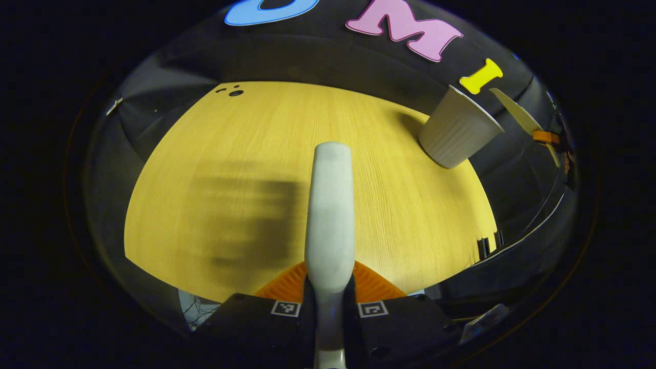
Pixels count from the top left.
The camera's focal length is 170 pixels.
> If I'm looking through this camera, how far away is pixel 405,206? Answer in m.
Pixel 405,206 sits about 0.324 m away.
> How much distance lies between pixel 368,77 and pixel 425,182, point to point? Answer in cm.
I'd say 48.5 cm.
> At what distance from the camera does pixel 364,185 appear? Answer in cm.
I'd estimate 32.9 cm.
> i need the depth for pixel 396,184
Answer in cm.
35.1 cm or so.
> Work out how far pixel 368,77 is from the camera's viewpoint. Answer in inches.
I'd say 19.0 in.
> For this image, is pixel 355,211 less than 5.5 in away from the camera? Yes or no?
No.
